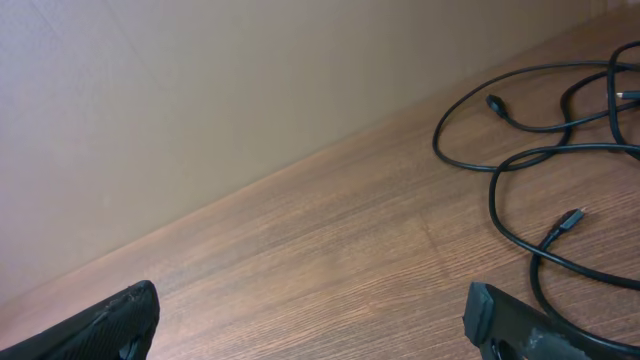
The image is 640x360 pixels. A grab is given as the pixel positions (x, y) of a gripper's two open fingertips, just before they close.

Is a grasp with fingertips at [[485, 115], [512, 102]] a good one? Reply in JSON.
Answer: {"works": true}

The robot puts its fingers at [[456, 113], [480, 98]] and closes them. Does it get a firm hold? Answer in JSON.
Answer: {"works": false, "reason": "misses"}

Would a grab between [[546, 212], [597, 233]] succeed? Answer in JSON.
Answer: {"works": true}

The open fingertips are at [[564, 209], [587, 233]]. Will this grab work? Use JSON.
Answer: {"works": true}

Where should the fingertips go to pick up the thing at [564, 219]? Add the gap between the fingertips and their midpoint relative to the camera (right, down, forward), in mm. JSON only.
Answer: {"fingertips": [[546, 214], [597, 231]], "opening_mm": 38, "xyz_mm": [207, 35, 262]}

